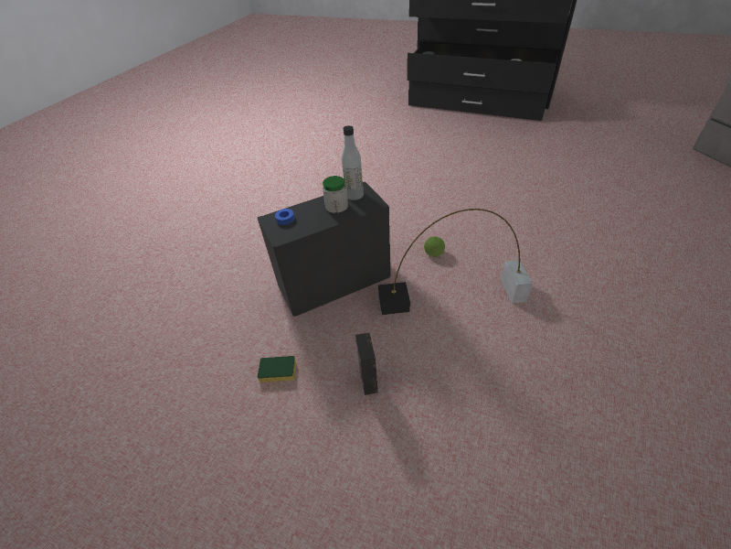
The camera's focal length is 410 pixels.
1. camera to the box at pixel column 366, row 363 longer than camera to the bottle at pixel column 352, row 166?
No
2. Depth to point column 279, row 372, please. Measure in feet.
4.0 ft
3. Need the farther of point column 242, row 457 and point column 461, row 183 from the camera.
Point column 461, row 183
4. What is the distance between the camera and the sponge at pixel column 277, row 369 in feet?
4.0 ft
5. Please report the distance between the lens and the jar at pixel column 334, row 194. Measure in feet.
4.0 ft
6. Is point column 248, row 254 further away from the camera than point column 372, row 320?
Yes
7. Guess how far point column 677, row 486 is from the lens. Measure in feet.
3.2 ft
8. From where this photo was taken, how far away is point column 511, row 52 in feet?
7.8 ft
